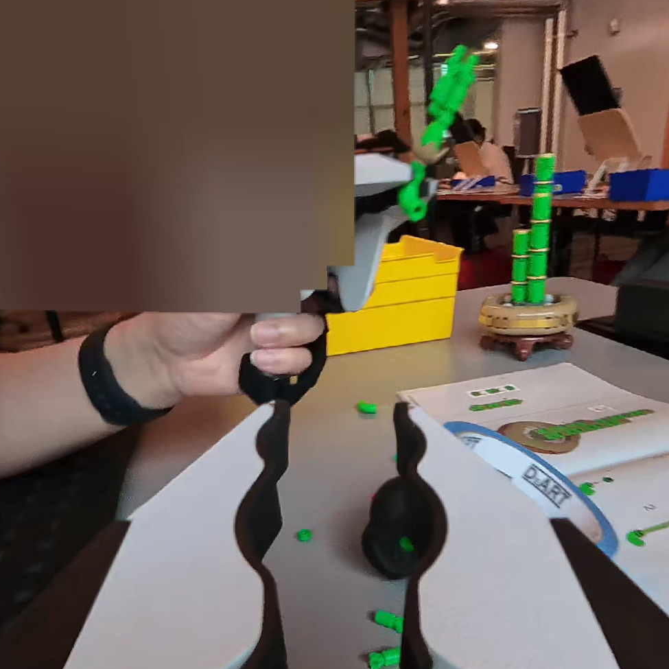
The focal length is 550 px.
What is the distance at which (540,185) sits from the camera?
57.1 centimetres

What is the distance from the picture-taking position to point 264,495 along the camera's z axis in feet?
0.32

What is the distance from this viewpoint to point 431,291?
650 millimetres

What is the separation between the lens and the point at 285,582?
10.39 inches

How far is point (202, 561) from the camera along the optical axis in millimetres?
80

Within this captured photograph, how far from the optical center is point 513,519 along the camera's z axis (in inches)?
3.46

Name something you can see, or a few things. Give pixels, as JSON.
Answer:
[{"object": "blue tape roll", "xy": [541, 488]}]

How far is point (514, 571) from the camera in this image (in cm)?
7.7
